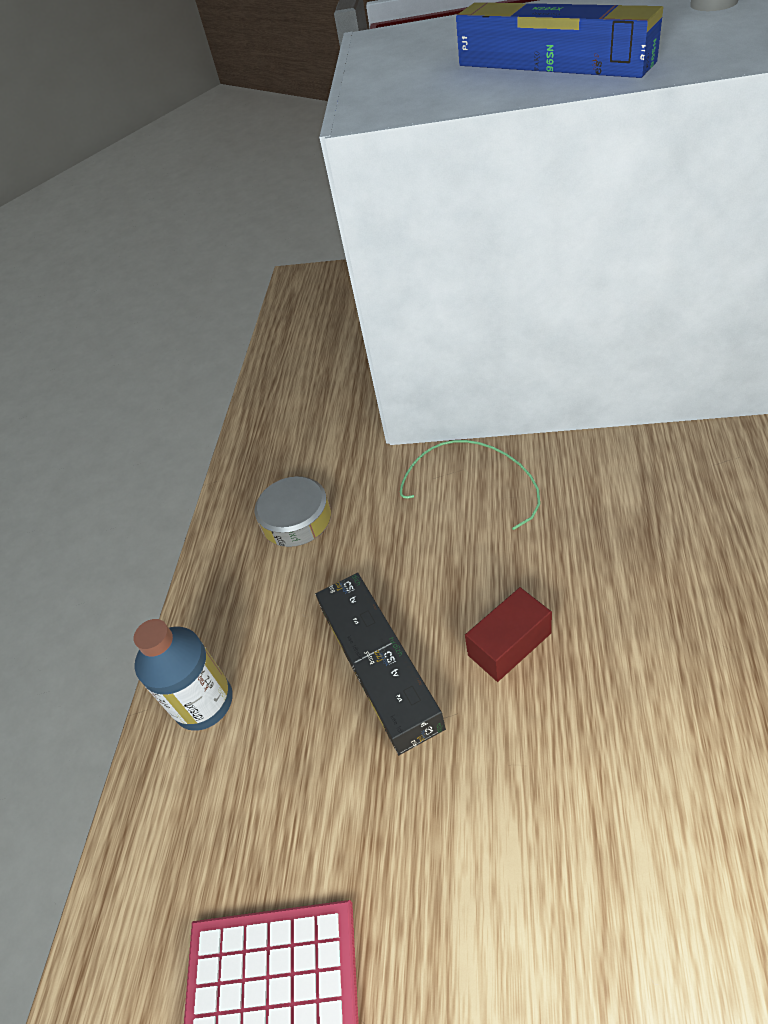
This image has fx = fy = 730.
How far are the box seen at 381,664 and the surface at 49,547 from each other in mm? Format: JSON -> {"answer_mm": 1620}
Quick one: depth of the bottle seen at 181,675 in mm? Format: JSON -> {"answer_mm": 640}
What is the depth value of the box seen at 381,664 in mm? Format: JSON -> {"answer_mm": 678}
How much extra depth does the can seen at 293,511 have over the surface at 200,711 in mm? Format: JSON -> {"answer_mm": 143}
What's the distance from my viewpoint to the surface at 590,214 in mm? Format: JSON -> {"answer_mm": 678}
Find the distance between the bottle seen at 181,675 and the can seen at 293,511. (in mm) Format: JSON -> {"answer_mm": 247}
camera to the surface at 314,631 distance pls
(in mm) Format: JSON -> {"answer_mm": 759}
